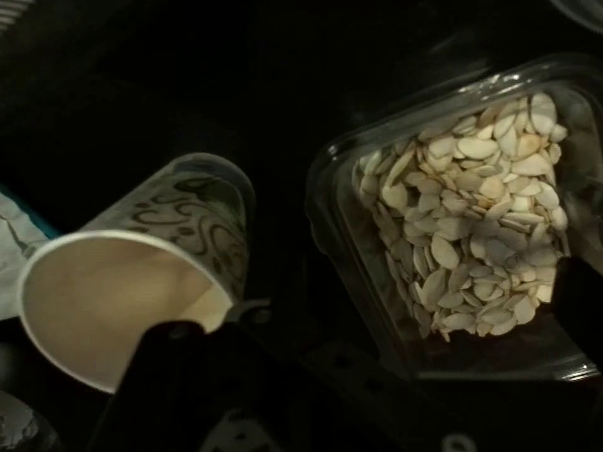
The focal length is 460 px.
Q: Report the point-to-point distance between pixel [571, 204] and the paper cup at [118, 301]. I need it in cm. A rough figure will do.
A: 24 cm
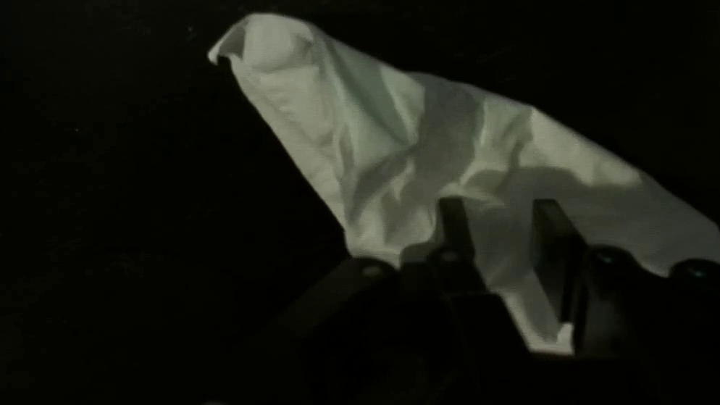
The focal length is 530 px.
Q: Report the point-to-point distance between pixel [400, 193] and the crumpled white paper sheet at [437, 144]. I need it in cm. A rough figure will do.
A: 2 cm
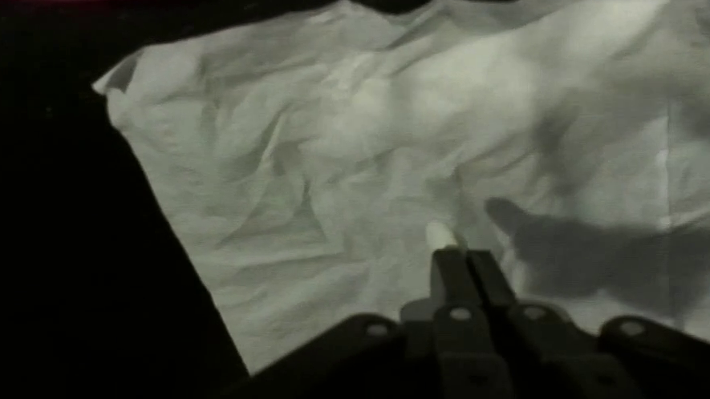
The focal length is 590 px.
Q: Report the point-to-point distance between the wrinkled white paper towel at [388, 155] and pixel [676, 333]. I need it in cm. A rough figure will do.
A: 11 cm
